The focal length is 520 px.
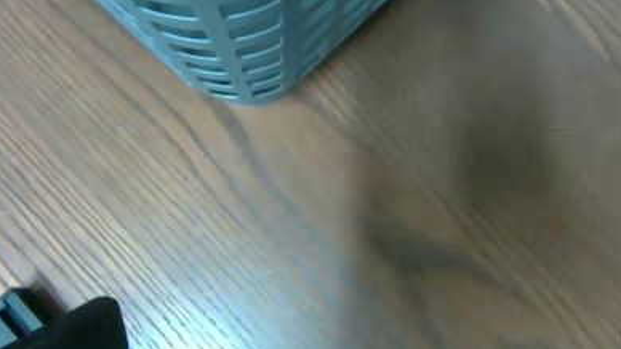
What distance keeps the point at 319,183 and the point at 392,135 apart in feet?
0.198

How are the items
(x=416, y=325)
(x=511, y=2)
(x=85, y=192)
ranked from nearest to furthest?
(x=416, y=325) < (x=85, y=192) < (x=511, y=2)

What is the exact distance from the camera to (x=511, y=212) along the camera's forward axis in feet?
1.114

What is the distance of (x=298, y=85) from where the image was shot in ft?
1.180

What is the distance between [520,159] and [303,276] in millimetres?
168

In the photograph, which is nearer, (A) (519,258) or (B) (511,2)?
(A) (519,258)

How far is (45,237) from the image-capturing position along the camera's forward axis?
1.114 feet

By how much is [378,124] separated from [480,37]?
0.104 metres

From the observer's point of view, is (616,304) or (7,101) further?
(7,101)

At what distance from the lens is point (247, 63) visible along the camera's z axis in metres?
0.258

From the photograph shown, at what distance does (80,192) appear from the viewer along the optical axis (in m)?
0.345

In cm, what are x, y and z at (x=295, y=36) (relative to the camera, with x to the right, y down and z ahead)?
(-0.7, -6.8, 25.5)

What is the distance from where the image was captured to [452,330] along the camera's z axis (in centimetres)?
32.3

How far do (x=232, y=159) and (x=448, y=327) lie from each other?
17.5 centimetres

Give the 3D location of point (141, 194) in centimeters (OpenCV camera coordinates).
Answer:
(-10.5, 1.2, 34.5)

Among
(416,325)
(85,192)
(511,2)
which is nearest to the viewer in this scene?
(416,325)

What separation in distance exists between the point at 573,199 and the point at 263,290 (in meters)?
0.217

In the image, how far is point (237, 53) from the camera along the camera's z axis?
24.3 cm

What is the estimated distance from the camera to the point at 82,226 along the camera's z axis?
0.341 m

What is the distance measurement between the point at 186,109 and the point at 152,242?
0.290ft

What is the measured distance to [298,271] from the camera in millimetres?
333

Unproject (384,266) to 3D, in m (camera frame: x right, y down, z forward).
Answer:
(0.048, 0.059, 0.332)

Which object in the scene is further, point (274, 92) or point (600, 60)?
point (600, 60)
